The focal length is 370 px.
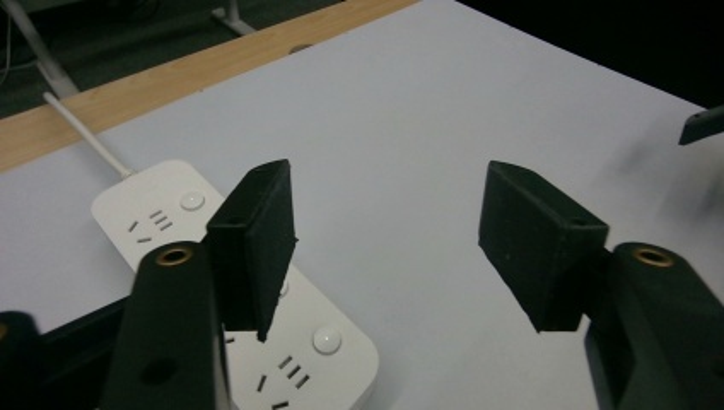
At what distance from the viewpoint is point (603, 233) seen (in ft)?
0.243

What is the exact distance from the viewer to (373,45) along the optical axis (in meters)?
0.449

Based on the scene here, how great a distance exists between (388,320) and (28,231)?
0.254m

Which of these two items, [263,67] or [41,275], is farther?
[263,67]

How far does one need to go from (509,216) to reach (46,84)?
1.815 metres

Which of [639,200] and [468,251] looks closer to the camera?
[468,251]

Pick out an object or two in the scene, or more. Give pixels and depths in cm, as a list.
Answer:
- strip (301, 322): 19.8 cm

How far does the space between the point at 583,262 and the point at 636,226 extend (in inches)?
11.14

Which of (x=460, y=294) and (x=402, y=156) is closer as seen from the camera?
(x=460, y=294)

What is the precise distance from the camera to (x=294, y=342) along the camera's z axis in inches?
7.51

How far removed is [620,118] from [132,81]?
52.3 centimetres

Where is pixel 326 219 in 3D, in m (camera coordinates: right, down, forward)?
(-0.027, 0.011, 0.281)

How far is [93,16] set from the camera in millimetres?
1724

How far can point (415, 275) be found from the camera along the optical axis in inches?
10.06

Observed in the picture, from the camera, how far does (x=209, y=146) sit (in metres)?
0.319

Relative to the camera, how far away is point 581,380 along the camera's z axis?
0.219 metres

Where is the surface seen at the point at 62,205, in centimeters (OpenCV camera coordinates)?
(-22.0, 0.0, 26.9)

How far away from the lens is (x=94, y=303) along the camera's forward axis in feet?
0.742
